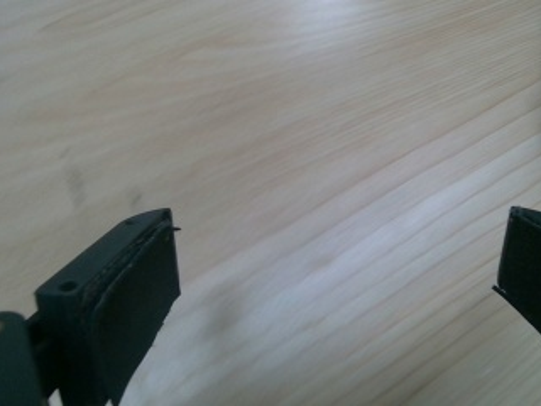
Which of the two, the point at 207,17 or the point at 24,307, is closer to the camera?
the point at 24,307

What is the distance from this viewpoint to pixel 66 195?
15.6cm

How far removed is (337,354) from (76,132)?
0.145 m

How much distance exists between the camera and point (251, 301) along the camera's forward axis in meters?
0.132

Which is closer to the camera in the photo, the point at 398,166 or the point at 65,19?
the point at 398,166

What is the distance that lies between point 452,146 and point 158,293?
13.5 centimetres

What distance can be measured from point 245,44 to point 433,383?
0.171 meters

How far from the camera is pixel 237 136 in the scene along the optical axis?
0.539ft

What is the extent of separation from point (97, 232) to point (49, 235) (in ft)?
0.060

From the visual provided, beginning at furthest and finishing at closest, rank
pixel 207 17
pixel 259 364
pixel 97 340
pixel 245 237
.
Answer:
1. pixel 207 17
2. pixel 245 237
3. pixel 259 364
4. pixel 97 340

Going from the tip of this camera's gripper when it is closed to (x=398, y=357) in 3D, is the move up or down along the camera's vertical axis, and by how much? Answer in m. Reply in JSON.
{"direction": "down", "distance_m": 0.046}

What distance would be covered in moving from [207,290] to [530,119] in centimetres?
16.1

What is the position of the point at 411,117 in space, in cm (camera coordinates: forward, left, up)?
(16.4, -6.5, 3.9)

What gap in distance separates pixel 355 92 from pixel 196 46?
0.085m

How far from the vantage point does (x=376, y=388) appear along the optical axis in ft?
0.384

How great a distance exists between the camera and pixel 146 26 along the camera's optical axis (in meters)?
0.198

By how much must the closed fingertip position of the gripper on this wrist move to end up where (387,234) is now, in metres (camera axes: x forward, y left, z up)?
(0.029, -0.027, -0.006)

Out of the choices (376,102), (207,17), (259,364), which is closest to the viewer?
(259,364)

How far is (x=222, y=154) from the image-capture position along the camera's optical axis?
160 millimetres

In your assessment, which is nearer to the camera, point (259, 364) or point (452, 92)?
point (259, 364)

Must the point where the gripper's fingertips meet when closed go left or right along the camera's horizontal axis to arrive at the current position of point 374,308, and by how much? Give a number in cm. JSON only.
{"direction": "right", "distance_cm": 1.9}

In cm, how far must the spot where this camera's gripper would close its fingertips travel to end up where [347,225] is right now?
3.3

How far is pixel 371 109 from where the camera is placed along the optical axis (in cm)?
16.7

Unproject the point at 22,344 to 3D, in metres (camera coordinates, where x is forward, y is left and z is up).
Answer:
(0.057, 0.037, -0.021)

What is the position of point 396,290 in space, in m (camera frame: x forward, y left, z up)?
(0.130, -0.046, -0.032)

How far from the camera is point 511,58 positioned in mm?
176

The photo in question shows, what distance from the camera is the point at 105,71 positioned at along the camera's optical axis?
0.607 feet
